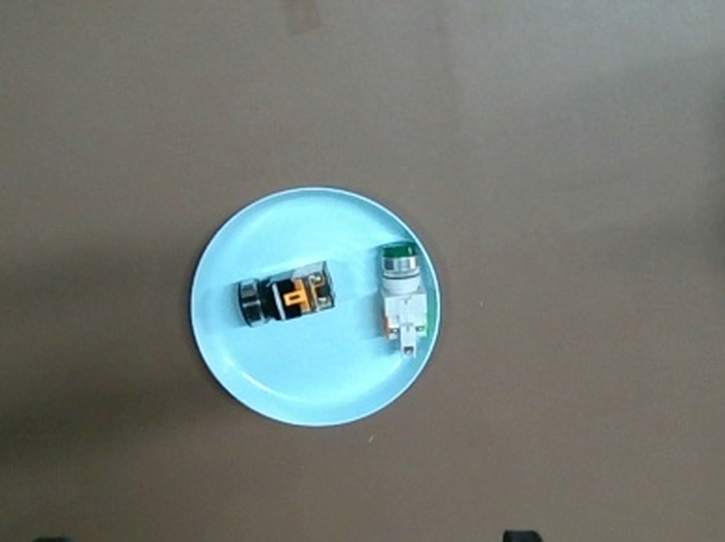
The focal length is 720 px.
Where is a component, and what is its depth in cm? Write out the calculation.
Position in the image: (302, 291)
Endpoints: (239, 306), (330, 284)
Size in the image = √((330 - 239)² + (306 - 284)²) = 94 px
True size ≈ 6.8 cm
Depth = focal length · true size / size in the image = 720 · 6.8 / 94 = 52.1 cm
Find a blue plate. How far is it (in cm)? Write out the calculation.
Position in the image: (327, 369)
Endpoints: (315, 189), (315, 425)
Size in the image = 425 - 189 = 236 px
True size ≈ 18.3 cm
Depth = focal length · true size / size in the image = 720 · 18.3 / 236 = 55.8 cm
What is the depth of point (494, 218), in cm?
54.1
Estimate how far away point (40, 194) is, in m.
0.532
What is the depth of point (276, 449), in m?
0.584
